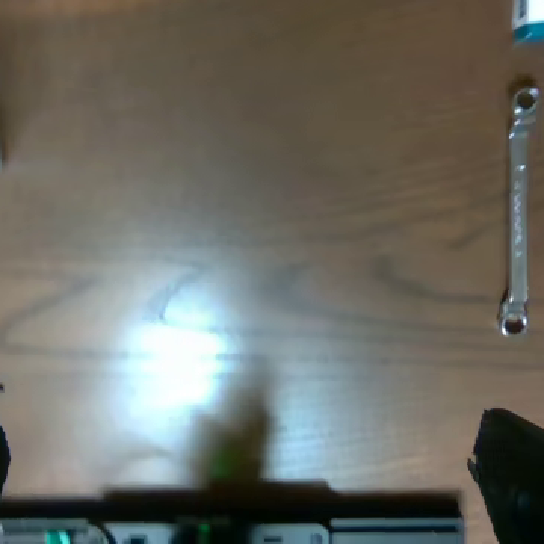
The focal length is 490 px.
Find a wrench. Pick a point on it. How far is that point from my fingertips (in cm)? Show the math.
Where the fingertips would meet: pixel (234, 449), depth ≈ 9.5 cm
Wrench: pixel (514, 312), depth ≈ 33.7 cm
Ahead = object depth - fingertip depth = 33.7 - 9.5 = 24.2 cm
Right of the fingertips ≈ 19.3 cm
Down from the fingertips ≈ -0.5 cm
Total distance = √(ahead² + right² + down²) = √(24.2² + 19.3² + (-0.5)²) = 31.0 cm
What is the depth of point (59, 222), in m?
0.366
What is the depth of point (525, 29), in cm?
28.2
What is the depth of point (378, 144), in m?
0.324
